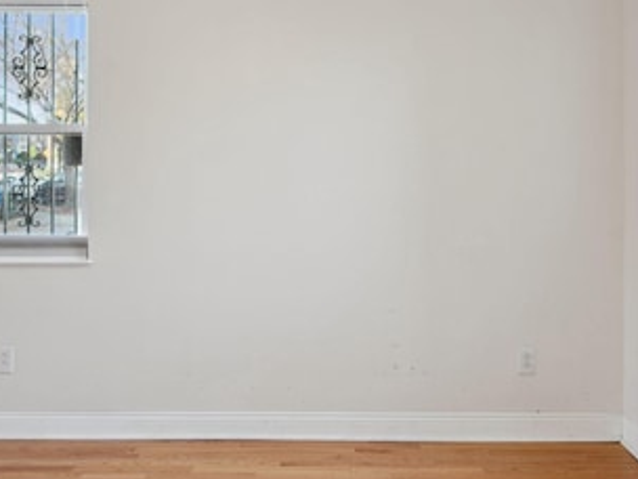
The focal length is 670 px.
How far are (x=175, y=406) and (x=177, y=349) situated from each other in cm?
27

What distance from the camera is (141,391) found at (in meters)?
3.30

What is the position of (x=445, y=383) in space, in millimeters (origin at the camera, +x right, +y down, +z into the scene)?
(605, 664, 3232)

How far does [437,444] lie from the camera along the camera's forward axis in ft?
10.6

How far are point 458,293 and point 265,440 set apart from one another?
1.13 m

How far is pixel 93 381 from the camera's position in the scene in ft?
10.8

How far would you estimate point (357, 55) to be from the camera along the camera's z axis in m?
3.08

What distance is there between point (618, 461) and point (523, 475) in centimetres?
48

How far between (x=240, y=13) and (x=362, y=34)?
577 mm

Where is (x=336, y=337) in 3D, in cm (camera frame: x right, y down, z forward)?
(9, 45, 323)

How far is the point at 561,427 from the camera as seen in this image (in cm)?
322

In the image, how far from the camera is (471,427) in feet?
10.7

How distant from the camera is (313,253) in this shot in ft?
10.5

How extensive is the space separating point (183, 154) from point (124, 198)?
34 centimetres

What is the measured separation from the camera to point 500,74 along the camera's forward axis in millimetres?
3056

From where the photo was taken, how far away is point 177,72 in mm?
3119

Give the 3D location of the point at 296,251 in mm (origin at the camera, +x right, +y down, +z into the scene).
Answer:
(-96, 44, 3198)

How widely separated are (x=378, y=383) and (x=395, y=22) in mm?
1695
